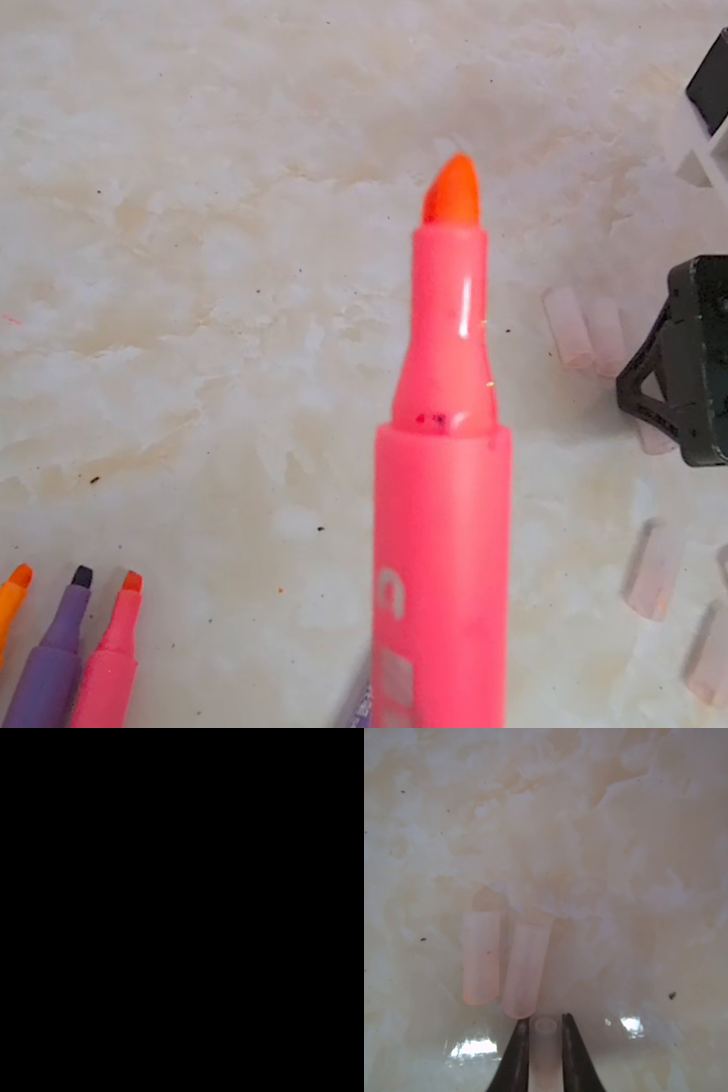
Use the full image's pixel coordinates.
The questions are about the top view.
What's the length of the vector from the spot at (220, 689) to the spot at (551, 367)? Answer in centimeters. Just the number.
19.6

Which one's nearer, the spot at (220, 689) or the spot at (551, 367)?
spot at (220, 689)

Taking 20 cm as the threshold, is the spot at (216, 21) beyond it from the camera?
Yep.

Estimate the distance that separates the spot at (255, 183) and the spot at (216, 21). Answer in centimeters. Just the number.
10.7

